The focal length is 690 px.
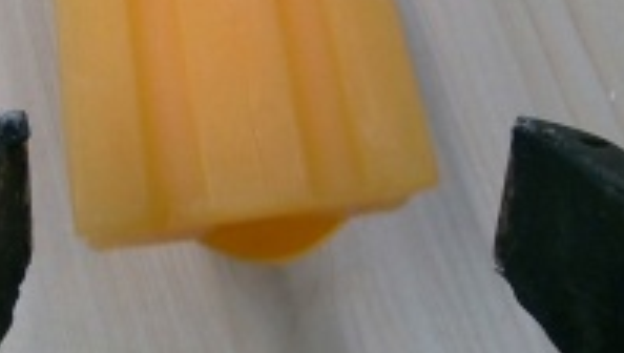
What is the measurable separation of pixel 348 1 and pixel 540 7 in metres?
0.132

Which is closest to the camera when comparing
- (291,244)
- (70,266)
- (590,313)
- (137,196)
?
(590,313)

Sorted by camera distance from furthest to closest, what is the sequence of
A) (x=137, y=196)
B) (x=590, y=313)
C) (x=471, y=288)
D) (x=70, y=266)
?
(x=471, y=288)
(x=70, y=266)
(x=137, y=196)
(x=590, y=313)

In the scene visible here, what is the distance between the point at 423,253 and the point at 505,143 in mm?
47

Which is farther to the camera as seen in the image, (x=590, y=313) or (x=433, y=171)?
(x=433, y=171)

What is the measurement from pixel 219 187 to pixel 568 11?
0.174 m

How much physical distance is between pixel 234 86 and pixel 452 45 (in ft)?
0.422

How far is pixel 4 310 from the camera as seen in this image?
0.273 feet

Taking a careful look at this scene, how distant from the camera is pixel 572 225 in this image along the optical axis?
0.293 feet

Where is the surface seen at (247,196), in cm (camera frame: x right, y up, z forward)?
(-1.3, -0.4, 13.1)

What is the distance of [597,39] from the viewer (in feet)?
0.829

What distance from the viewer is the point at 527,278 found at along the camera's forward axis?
10.0 cm

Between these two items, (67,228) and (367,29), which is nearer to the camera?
(367,29)

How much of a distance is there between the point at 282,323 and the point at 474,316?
0.058 metres

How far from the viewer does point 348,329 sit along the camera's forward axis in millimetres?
216

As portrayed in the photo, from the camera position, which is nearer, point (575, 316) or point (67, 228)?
point (575, 316)

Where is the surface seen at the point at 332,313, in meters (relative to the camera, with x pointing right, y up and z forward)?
(0.005, -0.041, 0.216)

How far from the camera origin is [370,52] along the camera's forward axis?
0.466ft

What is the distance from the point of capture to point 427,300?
0.222m

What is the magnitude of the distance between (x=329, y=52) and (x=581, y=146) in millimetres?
62

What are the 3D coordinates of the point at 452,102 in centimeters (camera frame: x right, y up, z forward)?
(4.6, 2.5, 23.8)

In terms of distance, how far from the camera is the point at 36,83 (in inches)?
8.49

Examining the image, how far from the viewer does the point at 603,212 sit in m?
0.084
